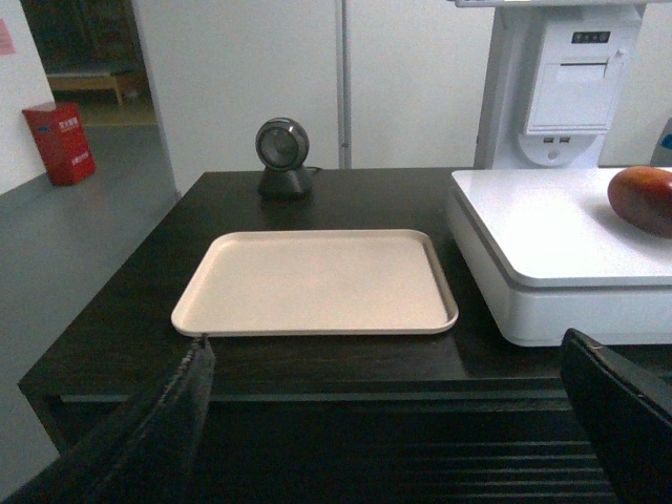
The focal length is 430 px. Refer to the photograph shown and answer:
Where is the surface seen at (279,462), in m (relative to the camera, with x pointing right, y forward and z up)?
(-0.066, 0.415, -0.200)

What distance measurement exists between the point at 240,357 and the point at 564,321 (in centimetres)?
29.9

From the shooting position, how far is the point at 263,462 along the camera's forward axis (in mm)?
415

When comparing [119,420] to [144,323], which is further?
[144,323]

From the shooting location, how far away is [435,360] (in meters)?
0.40

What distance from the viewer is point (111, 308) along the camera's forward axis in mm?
481

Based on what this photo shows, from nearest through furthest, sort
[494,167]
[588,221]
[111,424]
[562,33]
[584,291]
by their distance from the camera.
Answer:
[111,424], [584,291], [588,221], [562,33], [494,167]

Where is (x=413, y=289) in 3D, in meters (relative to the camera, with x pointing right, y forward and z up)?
(0.077, 0.494, -0.033)

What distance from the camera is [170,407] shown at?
0.08m

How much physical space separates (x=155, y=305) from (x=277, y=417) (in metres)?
0.20

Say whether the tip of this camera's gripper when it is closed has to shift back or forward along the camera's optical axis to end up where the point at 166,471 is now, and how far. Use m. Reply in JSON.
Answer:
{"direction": "back", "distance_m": 0.021}

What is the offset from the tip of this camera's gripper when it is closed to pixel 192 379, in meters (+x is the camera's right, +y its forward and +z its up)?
(-0.041, -0.012, -0.002)

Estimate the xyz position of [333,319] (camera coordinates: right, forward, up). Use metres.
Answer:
(-0.014, 0.450, -0.063)

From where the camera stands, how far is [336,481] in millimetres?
430

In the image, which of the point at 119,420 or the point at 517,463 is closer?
the point at 119,420

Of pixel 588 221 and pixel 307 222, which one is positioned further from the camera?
pixel 307 222

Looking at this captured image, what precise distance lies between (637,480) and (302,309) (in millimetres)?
403

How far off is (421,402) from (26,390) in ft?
1.20

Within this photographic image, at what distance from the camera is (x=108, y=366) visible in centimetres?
40.0

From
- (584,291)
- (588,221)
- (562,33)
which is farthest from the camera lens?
(562,33)

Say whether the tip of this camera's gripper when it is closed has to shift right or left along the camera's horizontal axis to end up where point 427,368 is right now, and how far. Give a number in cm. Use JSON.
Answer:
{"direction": "right", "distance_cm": 6.6}

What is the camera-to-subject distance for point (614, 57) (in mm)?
559

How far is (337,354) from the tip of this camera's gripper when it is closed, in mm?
315

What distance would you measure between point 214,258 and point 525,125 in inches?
18.70

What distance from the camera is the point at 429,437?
1.318ft

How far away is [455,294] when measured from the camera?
0.48m

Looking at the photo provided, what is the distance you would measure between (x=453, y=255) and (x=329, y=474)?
30.8cm
